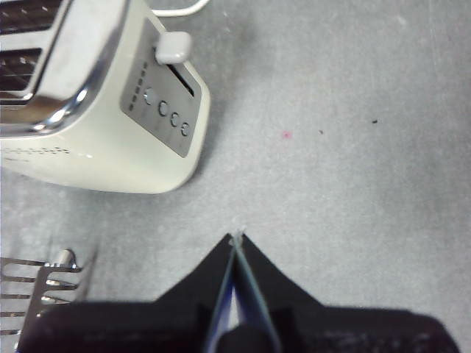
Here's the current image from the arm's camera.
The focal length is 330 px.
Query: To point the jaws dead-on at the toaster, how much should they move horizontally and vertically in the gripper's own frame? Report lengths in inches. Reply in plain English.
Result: Translate 3.7 inches left and 1.5 inches up.
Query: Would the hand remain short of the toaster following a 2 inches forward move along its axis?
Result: Yes
